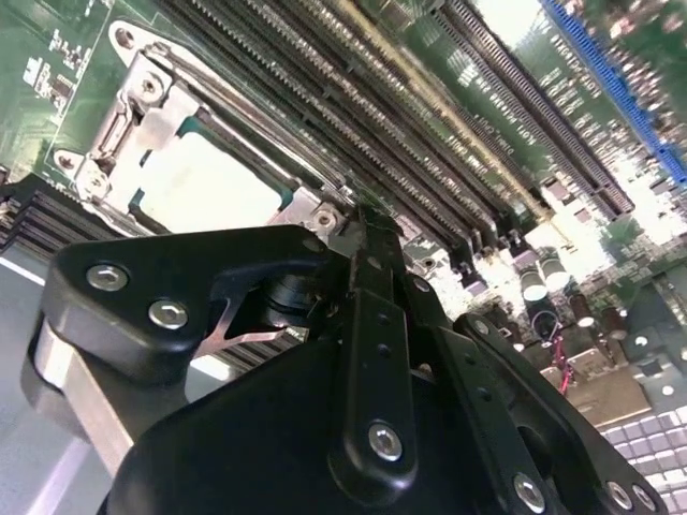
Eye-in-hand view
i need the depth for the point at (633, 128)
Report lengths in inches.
Depth: 4.9 in.
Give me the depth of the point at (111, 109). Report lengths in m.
That's 0.135 m.
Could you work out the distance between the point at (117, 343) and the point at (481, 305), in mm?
146 mm or so.
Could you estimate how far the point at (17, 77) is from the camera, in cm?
Approximately 13.5 cm.
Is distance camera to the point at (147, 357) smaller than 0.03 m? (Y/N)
N.
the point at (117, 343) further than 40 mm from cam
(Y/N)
Y.
